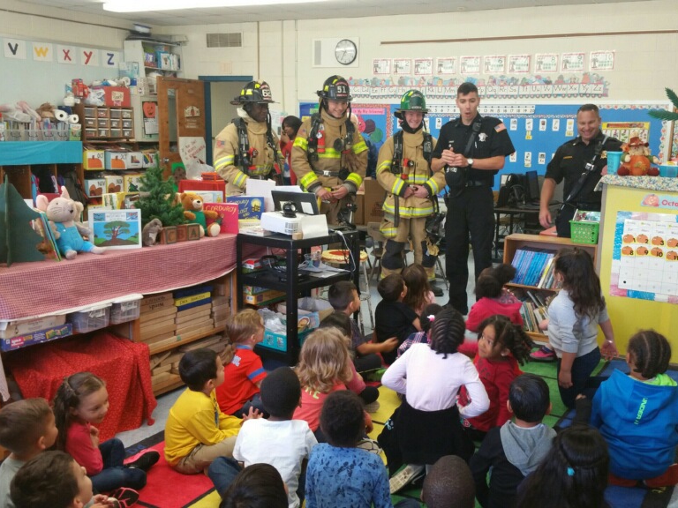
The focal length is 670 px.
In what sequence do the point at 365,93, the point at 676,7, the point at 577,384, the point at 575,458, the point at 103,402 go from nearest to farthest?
1. the point at 575,458
2. the point at 103,402
3. the point at 577,384
4. the point at 676,7
5. the point at 365,93

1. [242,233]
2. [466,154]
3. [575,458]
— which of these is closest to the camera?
[575,458]

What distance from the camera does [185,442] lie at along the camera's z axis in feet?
10.6

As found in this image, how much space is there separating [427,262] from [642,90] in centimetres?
366

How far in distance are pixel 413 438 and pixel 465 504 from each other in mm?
794

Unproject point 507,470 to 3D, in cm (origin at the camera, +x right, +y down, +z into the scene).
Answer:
(67, 87, 264)

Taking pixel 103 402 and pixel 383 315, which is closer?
pixel 103 402

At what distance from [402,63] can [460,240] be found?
4160 mm

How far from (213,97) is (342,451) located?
9550 mm

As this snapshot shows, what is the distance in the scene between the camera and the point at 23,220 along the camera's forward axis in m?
3.61

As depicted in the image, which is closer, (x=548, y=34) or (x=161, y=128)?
(x=548, y=34)

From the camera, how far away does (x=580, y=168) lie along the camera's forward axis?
211 inches

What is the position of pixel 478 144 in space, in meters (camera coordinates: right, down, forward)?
(1.17, -0.92, 5.55)

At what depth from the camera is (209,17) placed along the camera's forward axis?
32.1 feet

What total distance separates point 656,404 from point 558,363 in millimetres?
1754

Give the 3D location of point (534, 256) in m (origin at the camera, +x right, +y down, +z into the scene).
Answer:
(1.49, 0.02, 5.03)

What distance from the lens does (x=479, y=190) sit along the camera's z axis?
5.55m

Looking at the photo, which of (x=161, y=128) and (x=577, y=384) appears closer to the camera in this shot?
(x=577, y=384)

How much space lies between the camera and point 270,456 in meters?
2.67

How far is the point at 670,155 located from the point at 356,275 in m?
4.87

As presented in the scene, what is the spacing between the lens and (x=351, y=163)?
619 centimetres

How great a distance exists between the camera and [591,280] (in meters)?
3.78

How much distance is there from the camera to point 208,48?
10.5 meters
